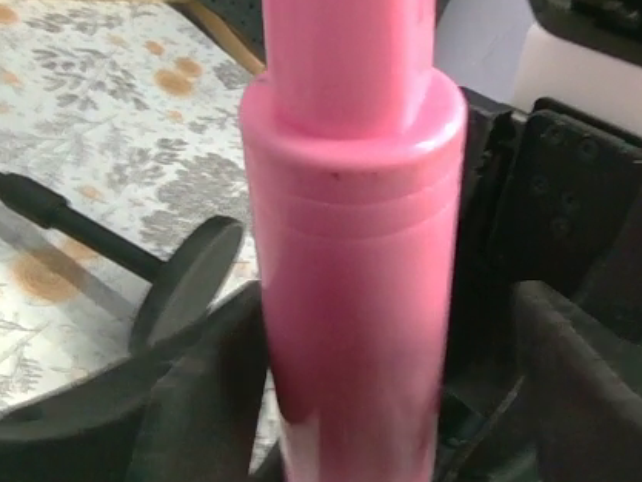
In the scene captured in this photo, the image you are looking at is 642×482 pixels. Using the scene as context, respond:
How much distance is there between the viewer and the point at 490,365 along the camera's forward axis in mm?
201

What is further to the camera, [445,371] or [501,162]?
[445,371]

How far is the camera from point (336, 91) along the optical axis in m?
0.082

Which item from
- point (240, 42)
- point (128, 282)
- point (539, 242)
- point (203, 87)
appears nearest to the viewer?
point (539, 242)

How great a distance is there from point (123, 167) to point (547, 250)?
0.463 metres

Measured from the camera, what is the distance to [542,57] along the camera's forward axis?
0.582 feet

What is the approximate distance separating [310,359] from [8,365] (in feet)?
1.193

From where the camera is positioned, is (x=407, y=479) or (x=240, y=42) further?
(x=240, y=42)

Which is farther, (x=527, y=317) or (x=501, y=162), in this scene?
(x=501, y=162)

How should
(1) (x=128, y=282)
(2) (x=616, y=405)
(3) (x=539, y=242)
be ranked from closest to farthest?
(2) (x=616, y=405) < (3) (x=539, y=242) < (1) (x=128, y=282)

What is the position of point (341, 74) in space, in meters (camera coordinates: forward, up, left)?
(0.080, 0.020, -0.003)

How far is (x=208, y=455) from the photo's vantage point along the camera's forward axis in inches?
3.89

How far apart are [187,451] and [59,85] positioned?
1.889 ft

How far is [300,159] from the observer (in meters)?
0.085

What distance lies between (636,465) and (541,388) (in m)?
0.047

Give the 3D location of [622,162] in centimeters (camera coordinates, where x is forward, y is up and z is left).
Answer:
(15.3, 1.9, -7.4)

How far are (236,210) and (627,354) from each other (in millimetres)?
531

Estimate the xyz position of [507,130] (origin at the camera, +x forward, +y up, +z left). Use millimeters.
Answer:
(172, 30, -50)

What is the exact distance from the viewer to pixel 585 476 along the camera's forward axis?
0.089 meters

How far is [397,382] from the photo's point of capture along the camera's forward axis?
4.50 inches

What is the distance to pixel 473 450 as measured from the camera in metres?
0.148

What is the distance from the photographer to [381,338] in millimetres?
105

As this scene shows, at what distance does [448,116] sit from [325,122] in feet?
0.057
